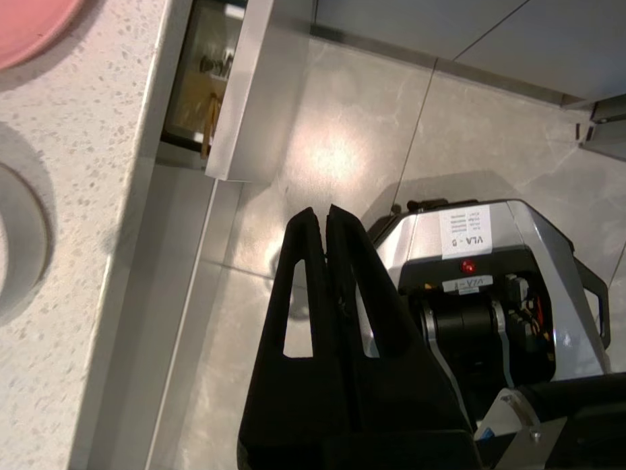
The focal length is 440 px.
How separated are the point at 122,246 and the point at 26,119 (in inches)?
4.02

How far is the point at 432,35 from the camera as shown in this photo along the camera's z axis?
855 millimetres

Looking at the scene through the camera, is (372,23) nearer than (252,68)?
No

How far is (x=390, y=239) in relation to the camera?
2.925ft

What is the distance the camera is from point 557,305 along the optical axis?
0.885m

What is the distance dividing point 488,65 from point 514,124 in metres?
0.206

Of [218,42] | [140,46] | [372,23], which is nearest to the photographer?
[140,46]

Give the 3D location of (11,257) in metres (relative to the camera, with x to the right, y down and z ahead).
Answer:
(-0.180, 0.014, 0.247)

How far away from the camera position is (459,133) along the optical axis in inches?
42.96

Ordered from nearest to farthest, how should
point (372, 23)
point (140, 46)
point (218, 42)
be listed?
point (140, 46), point (218, 42), point (372, 23)

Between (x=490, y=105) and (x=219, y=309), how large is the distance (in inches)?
33.81

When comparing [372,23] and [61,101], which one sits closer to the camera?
[61,101]

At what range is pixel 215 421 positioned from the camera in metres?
1.277

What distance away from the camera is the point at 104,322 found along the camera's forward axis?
0.988ft

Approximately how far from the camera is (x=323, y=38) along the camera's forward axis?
103.6 centimetres

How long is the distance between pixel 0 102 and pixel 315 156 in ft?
2.817

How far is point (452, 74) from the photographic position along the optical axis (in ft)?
3.474

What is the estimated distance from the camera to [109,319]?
308 mm

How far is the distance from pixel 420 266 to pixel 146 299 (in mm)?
582

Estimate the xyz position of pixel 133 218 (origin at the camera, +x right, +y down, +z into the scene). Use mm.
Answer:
(-127, -12, 300)

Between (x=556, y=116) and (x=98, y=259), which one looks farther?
(x=556, y=116)

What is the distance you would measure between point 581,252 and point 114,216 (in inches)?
47.17

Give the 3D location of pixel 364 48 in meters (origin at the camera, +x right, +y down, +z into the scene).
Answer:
(0.118, -0.439, 1.044)
